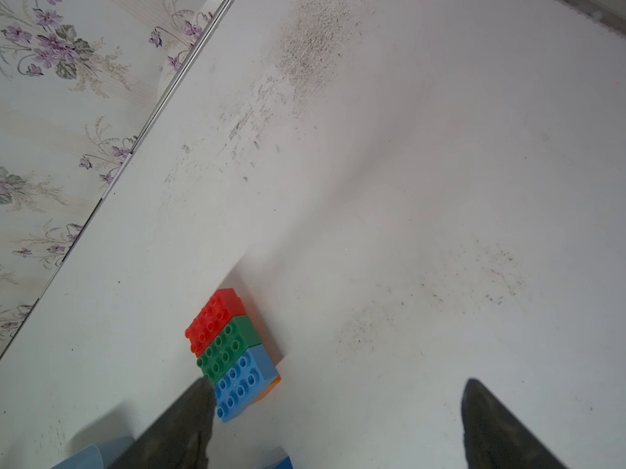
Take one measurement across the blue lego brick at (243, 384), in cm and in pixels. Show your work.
True size ≈ 3.7 cm
Endpoints: (228, 369), (257, 397)
Size in pixels = √((257 − 228)² + (397 − 369)²) = 40 px
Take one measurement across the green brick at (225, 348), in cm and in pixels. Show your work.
True size ≈ 6.8 cm
Endpoints: (202, 370), (252, 325)
Size in pixels = √((252 − 202)² + (370 − 325)²) = 67 px
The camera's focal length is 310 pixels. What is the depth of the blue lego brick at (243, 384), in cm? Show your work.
Distance from the camera = focal length × true size / size in pixels = 310 × 3.7 / 40 = 28.7 cm
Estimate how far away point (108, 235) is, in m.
0.507
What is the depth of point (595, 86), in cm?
20.9
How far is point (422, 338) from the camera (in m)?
0.242
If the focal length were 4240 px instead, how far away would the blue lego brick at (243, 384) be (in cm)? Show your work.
Distance from the camera = focal length × true size / size in pixels = 4240 × 3.7 / 40 = 392.2 cm
